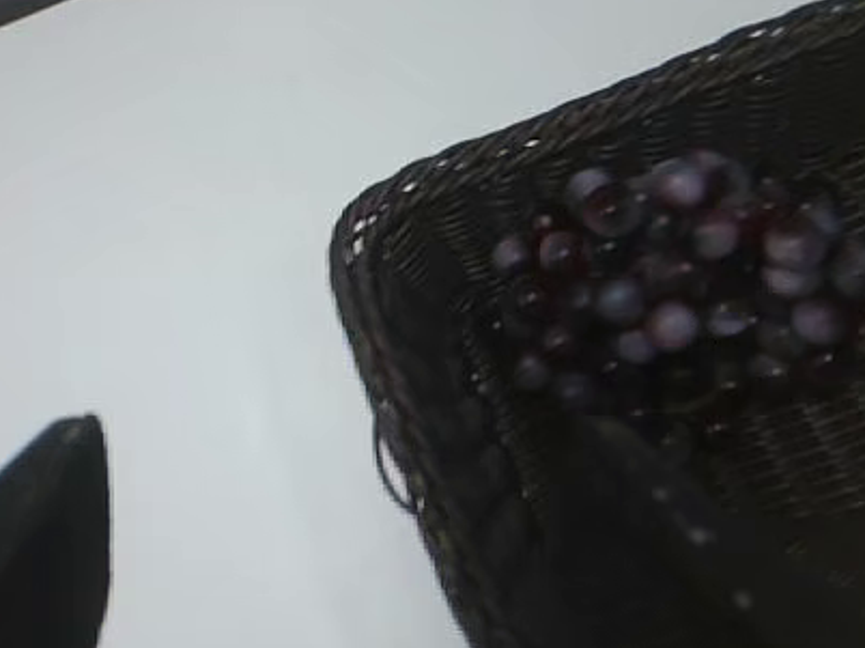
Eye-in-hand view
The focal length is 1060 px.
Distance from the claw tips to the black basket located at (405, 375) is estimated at 9.1 inches.
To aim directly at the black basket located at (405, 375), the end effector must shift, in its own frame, down.
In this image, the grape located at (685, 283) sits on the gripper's right.
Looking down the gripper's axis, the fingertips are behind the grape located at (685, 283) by 9.9 inches.
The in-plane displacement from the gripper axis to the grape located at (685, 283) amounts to 5.2 inches to the right and 3.4 inches down.
